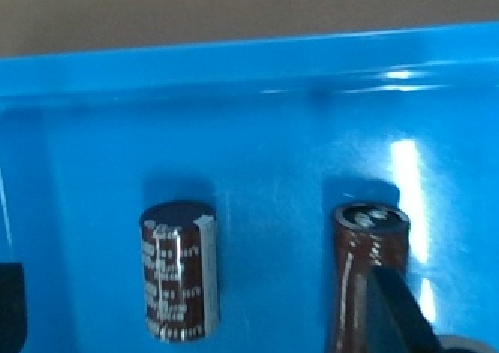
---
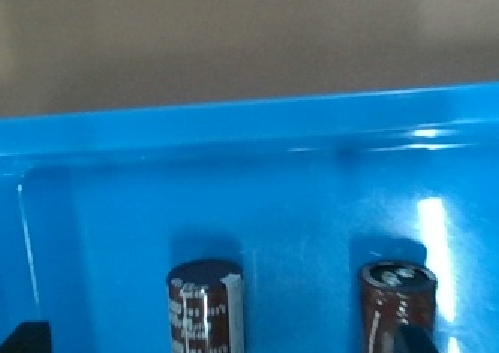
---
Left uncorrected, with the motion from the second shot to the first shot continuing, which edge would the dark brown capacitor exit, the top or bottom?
top
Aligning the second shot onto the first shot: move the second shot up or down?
up
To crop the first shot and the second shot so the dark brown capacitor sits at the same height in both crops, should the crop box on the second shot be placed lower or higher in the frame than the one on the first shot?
lower
